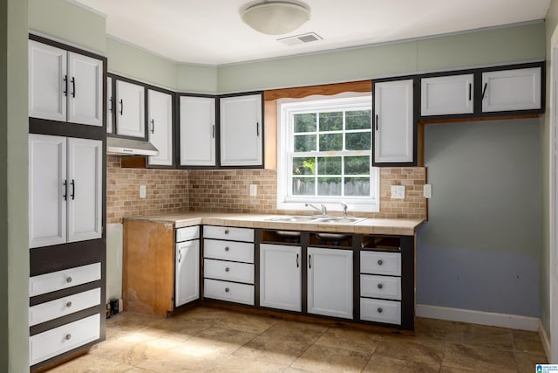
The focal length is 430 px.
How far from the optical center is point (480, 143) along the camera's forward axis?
3.73 m

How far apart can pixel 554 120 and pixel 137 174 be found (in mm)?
3558

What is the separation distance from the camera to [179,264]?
12.9ft

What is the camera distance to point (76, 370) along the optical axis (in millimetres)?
2816

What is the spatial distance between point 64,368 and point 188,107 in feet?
8.58

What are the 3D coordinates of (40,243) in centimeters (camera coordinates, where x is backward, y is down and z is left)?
(-272, 36, 152)

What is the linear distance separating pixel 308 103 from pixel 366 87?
0.78 meters

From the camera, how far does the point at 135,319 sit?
12.6 ft

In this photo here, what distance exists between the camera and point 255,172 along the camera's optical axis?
4746mm

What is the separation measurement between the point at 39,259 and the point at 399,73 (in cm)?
313

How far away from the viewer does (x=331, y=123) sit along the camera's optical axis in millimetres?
4484

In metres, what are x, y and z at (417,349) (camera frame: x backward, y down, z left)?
(-3.16, 1.21, -1.03)

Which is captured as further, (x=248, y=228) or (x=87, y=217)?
(x=248, y=228)

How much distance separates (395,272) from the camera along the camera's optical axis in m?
3.42

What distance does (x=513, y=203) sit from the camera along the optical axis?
3.63 metres

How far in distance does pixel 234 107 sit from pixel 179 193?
124cm

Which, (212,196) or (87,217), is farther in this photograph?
(212,196)

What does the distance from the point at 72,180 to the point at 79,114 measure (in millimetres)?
457

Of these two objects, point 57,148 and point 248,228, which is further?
point 248,228

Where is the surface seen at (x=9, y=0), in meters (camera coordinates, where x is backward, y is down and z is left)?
(-1.46, -0.64, 0.92)

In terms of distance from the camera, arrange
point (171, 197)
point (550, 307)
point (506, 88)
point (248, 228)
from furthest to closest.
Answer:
point (171, 197), point (248, 228), point (506, 88), point (550, 307)

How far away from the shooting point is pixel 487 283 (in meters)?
3.72

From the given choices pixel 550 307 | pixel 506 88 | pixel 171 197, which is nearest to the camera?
pixel 550 307
